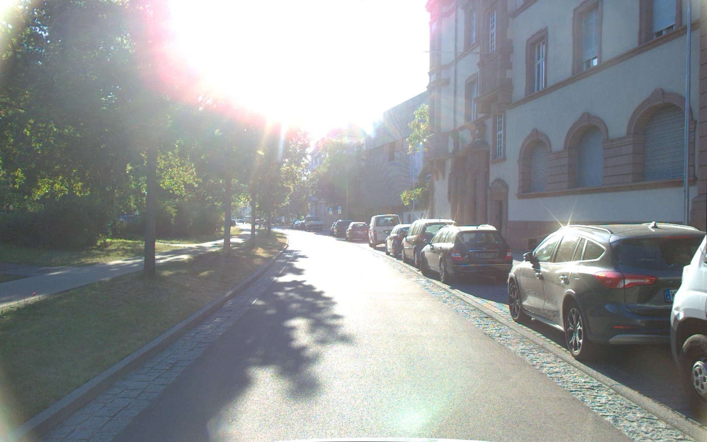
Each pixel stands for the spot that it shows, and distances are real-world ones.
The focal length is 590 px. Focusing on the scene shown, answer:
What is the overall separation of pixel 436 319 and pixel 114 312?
16.1 ft

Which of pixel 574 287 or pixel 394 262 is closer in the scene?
pixel 574 287

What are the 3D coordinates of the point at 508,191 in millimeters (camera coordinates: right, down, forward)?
(7157, -1199, 28510)

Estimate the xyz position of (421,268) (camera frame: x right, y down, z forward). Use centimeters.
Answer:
(209, 164, 2006)

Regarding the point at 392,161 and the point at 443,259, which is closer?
the point at 443,259

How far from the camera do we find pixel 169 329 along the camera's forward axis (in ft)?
26.1

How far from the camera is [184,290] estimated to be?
11302mm

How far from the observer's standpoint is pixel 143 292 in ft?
34.7

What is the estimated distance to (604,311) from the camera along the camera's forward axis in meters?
6.44

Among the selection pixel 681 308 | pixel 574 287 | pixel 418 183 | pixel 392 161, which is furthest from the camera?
pixel 392 161

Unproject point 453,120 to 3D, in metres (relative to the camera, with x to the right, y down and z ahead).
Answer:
(5.80, -5.67, 36.64)

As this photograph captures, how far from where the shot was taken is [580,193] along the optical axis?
22.3 meters

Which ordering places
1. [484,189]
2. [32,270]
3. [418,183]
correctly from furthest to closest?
[418,183]
[484,189]
[32,270]

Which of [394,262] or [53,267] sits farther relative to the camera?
[394,262]

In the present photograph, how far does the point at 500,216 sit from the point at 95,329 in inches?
985

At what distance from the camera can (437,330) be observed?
860 cm

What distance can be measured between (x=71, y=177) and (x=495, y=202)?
22.8 metres

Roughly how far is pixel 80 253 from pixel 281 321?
12655mm

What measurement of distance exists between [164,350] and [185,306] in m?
2.85

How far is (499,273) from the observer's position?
15886 millimetres

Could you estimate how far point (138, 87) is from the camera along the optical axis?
11.9 metres

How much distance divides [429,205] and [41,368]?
43234mm

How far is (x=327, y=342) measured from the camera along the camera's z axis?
24.1 ft
